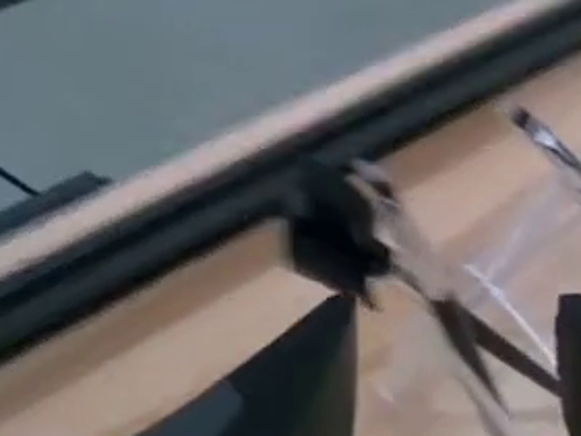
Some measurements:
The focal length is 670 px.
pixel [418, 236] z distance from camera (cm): 25.0
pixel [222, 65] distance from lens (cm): 135.5
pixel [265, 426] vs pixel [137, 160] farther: pixel [137, 160]
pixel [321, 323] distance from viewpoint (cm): 9.4
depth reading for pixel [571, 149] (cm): 27.1
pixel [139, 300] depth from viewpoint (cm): 24.2
